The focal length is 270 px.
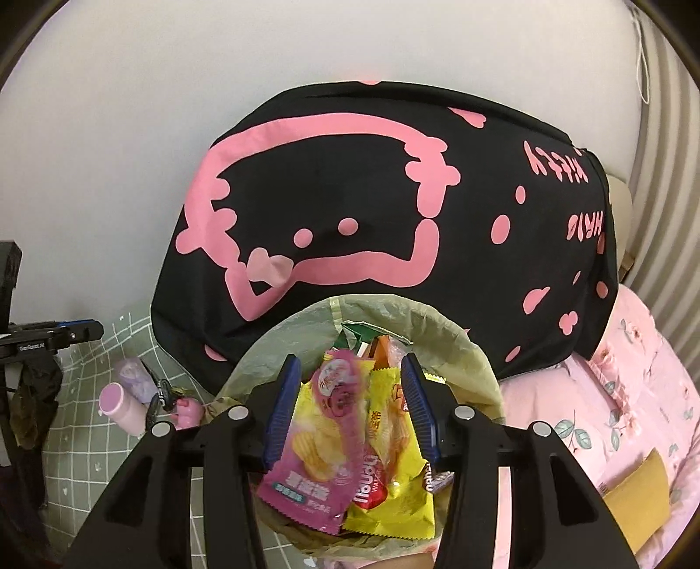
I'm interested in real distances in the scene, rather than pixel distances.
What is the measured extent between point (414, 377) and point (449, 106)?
1.267ft

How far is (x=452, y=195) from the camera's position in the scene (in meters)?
0.277

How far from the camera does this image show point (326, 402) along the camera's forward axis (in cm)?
17.7

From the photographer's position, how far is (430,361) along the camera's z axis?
0.237 m

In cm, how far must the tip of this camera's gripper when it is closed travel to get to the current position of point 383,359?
7.5

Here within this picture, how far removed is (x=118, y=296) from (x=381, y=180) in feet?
1.417

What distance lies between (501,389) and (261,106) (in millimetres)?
635

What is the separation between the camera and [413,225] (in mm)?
273

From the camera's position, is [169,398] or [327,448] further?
[169,398]

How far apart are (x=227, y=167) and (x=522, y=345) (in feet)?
2.095

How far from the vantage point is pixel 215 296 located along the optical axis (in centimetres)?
26.7

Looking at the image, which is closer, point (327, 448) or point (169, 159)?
point (327, 448)

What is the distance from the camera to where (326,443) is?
16.0 cm

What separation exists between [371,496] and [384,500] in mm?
10

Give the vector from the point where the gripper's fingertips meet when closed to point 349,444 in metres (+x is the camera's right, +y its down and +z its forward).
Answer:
(-0.002, 0.062, 0.028)

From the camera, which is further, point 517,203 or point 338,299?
point 517,203

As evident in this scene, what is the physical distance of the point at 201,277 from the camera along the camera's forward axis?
252 mm

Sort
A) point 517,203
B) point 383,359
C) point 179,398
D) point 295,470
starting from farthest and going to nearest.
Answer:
point 517,203, point 179,398, point 383,359, point 295,470

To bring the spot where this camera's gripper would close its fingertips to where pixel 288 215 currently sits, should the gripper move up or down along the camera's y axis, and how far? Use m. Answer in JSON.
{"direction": "up", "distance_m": 0.115}

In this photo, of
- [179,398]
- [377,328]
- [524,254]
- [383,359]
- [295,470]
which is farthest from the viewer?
[524,254]

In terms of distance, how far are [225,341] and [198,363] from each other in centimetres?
4.6

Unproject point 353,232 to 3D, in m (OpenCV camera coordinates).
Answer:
(0.003, -0.060, 0.260)

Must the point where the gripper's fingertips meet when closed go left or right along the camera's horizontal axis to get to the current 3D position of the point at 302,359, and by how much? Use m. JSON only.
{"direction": "left", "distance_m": 0.042}

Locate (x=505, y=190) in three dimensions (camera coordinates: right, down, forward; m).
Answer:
(0.212, -0.142, 0.307)

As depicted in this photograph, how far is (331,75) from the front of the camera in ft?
0.852

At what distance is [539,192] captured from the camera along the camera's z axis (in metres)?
0.334

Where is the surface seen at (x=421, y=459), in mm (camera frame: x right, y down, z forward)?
(46, 105, 145)
